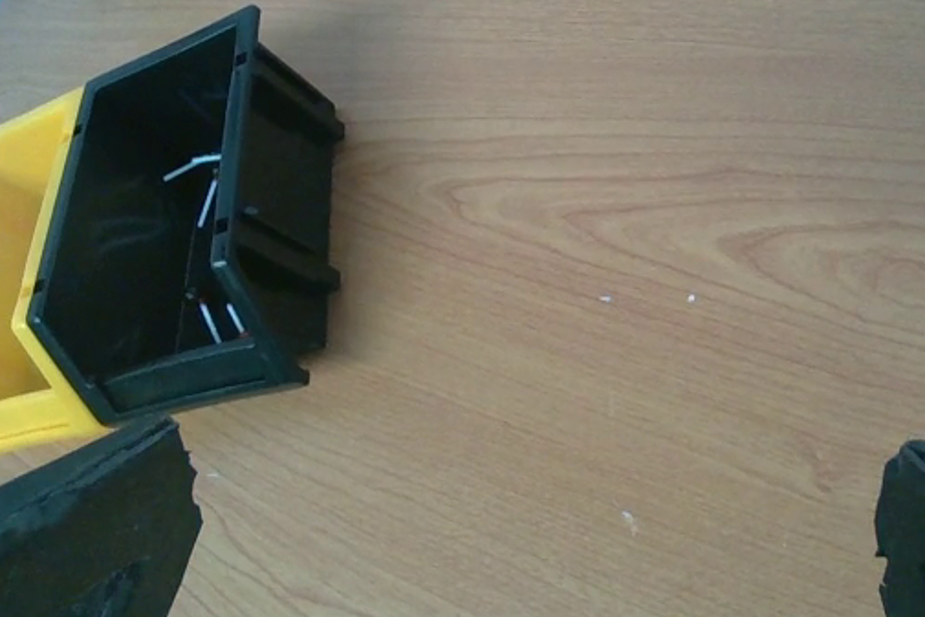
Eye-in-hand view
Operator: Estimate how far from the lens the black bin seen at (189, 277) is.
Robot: The black bin seen at (189, 277) sits about 40 cm away.
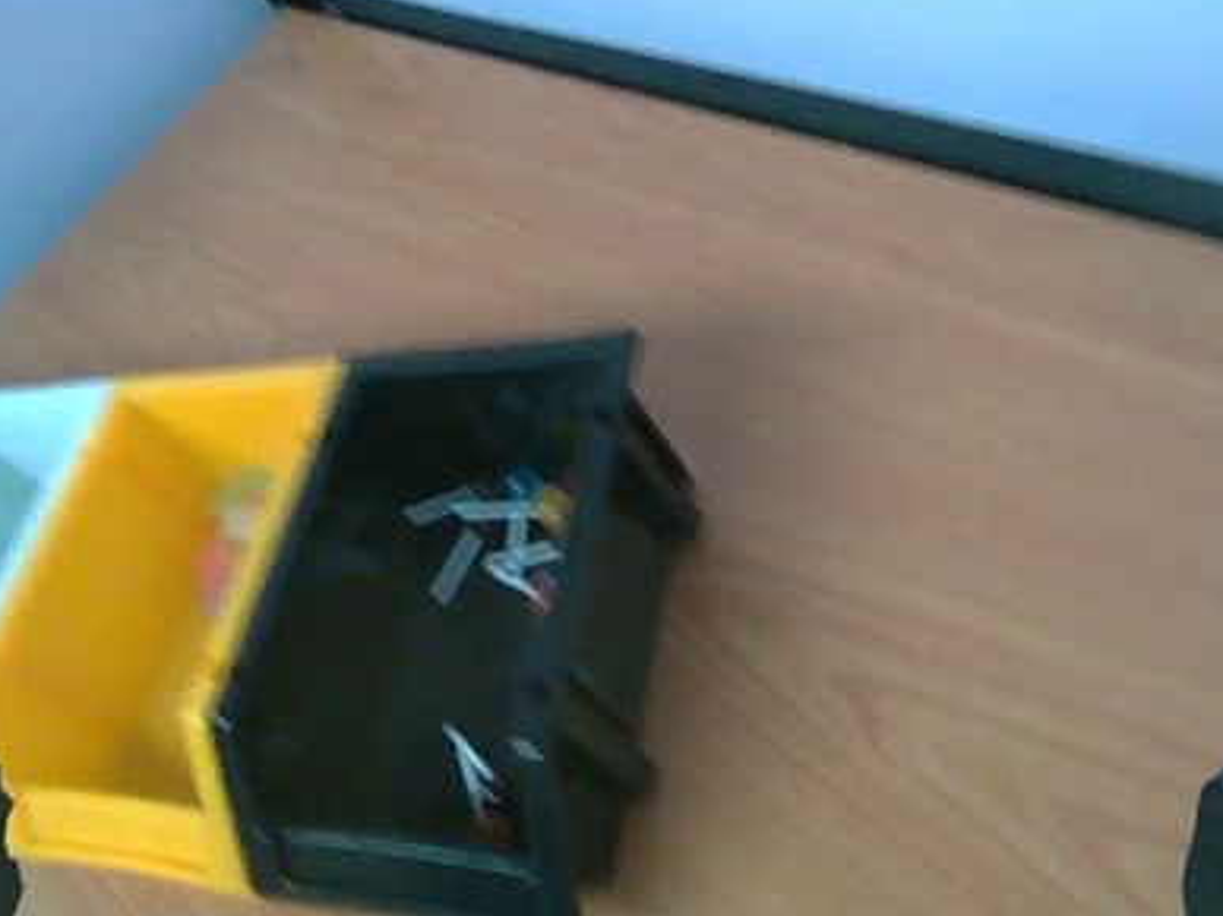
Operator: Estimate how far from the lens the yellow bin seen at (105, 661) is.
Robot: The yellow bin seen at (105, 661) sits about 48 cm away.
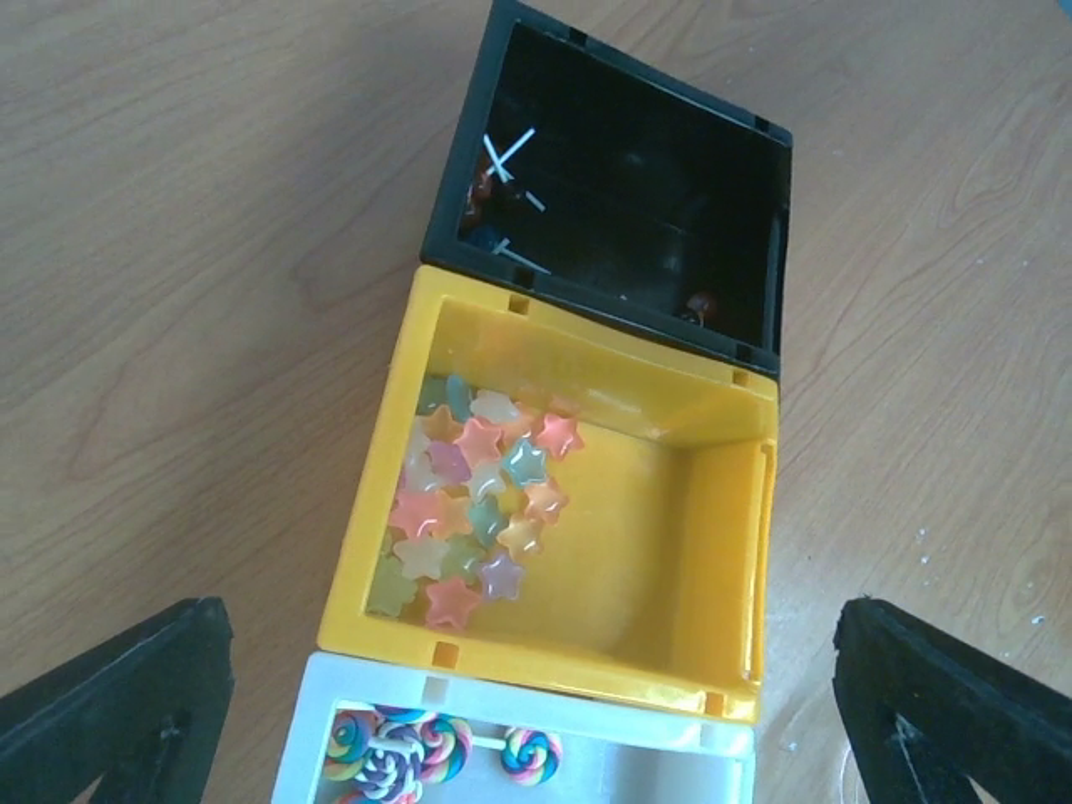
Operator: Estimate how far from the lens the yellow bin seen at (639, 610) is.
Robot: The yellow bin seen at (639, 610) sits about 29 cm away.
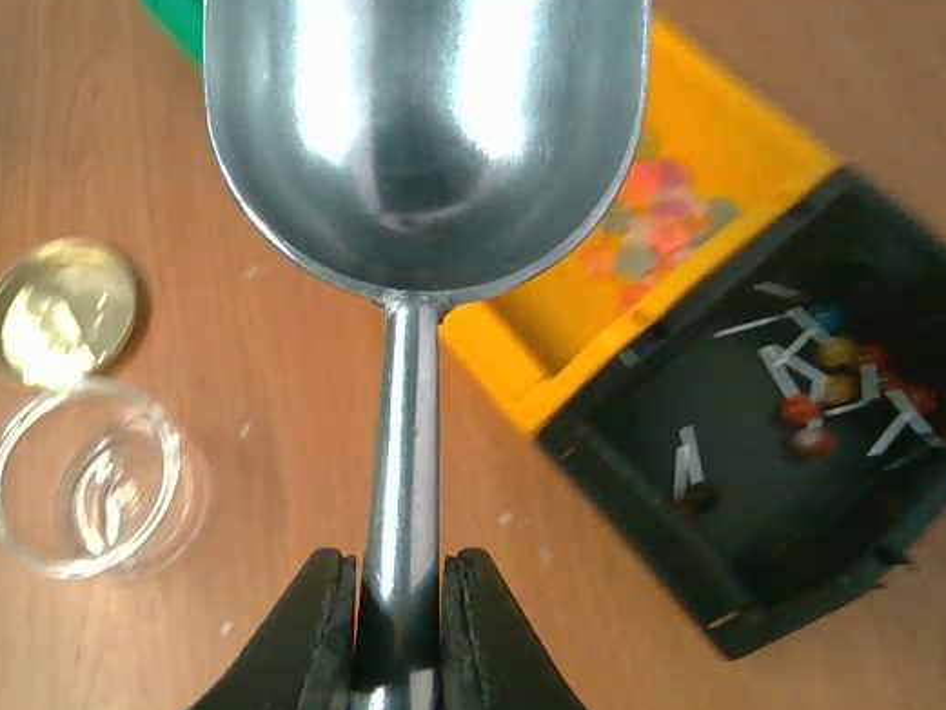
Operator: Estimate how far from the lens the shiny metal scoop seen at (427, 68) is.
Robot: The shiny metal scoop seen at (427, 68) sits about 12 cm away.
